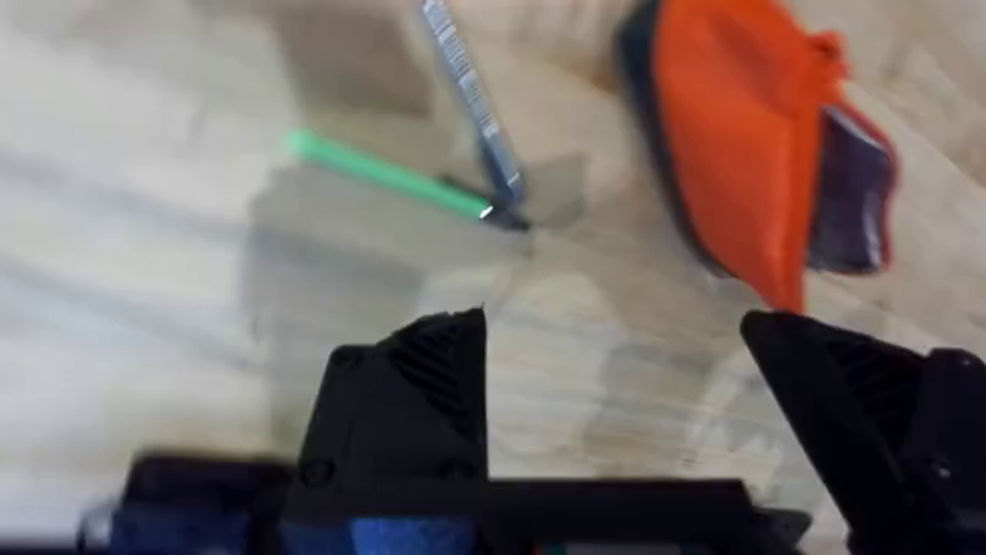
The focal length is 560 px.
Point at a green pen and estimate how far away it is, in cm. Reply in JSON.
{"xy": [310, 147], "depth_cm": 28.0}
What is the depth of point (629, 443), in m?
0.477
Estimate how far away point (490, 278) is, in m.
0.354
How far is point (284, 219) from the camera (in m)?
0.291
